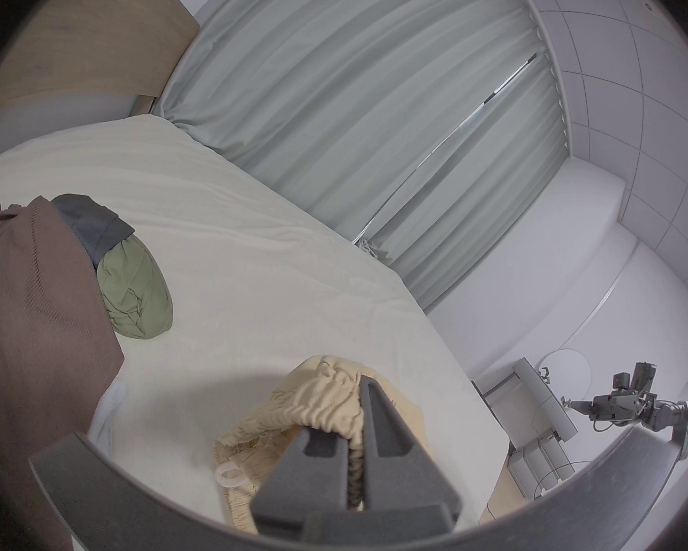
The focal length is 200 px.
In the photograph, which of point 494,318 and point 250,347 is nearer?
point 250,347

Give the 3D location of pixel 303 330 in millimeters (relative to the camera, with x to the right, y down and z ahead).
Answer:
(-85, 114, 413)

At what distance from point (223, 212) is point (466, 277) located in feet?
7.377

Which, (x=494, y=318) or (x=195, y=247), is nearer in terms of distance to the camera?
(x=195, y=247)

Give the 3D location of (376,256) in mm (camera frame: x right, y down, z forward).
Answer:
(252, -146, 1562)

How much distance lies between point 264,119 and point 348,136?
44.8 cm

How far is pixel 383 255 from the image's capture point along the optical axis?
5.123 ft

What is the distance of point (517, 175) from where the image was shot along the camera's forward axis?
1348 mm

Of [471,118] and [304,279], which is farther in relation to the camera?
[471,118]

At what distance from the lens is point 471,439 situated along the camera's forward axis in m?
0.479

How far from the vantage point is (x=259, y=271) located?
0.451 m

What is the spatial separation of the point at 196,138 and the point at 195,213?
2.331ft

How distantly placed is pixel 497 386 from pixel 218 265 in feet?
8.795

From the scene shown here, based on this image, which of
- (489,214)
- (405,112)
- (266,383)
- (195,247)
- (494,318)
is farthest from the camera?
(494,318)

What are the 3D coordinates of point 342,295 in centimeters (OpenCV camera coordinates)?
(-0.4, 6.6, 66.8)

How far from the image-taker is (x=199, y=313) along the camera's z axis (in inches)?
10.60

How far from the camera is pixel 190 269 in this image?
30.9 cm

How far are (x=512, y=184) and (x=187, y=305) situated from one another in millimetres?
2276

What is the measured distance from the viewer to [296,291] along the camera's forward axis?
49.6 cm

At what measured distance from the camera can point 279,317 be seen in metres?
0.393

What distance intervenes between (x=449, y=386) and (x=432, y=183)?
4.059ft

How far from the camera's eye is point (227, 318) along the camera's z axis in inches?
11.85

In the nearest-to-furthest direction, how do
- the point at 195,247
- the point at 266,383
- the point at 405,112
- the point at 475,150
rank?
1. the point at 266,383
2. the point at 195,247
3. the point at 405,112
4. the point at 475,150
